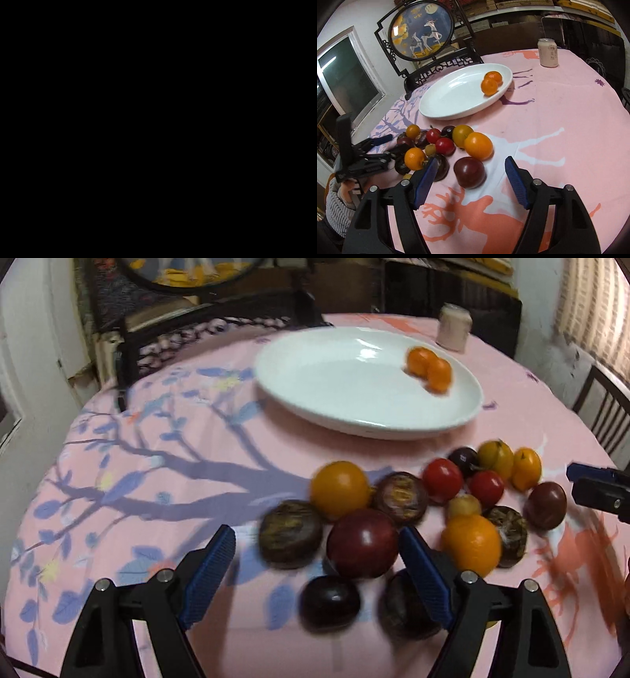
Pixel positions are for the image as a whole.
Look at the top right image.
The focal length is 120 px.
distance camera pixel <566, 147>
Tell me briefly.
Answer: Pixel <566, 147> has a depth from the camera of 12 centimetres.
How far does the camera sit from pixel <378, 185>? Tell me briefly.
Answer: From the viewpoint of this photo, pixel <378, 185> is 20 centimetres away.
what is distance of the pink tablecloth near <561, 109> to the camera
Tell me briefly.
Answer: The pink tablecloth near <561, 109> has a depth from the camera of 17 centimetres.
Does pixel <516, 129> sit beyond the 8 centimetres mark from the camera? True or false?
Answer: true
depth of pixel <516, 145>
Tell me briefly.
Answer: The camera is separated from pixel <516, 145> by 16 centimetres.
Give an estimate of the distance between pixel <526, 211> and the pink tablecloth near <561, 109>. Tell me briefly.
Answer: The straight-line distance between pixel <526, 211> and the pink tablecloth near <561, 109> is 17 centimetres.
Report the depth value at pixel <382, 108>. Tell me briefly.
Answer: The distance from the camera to pixel <382, 108> is 109 centimetres.
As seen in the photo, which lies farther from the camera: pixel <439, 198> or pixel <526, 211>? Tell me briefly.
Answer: Of pixel <439, 198> and pixel <526, 211>, the more distant from the viewpoint is pixel <439, 198>.
